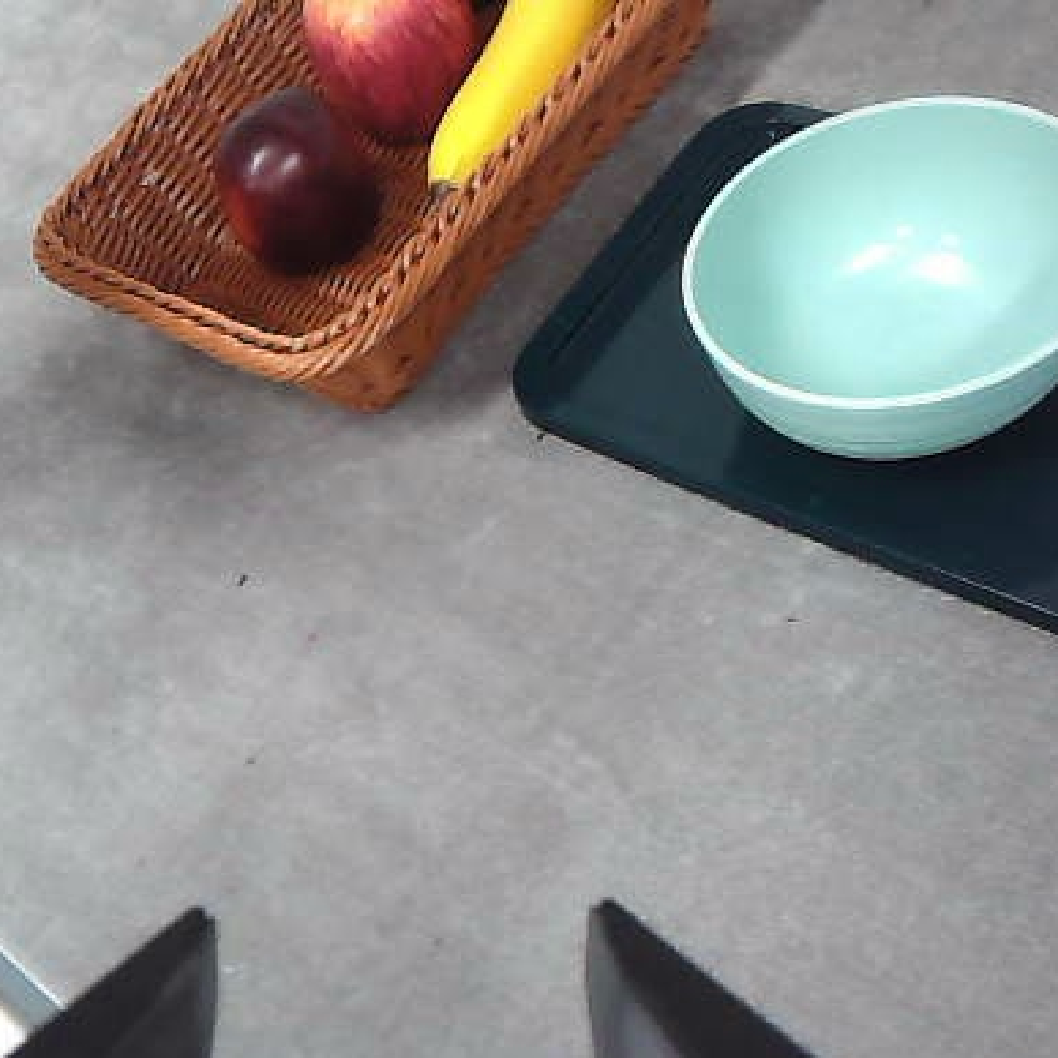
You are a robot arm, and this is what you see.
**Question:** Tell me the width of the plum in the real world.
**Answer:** 2.4 inches

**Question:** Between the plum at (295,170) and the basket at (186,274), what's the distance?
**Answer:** 3.4 inches

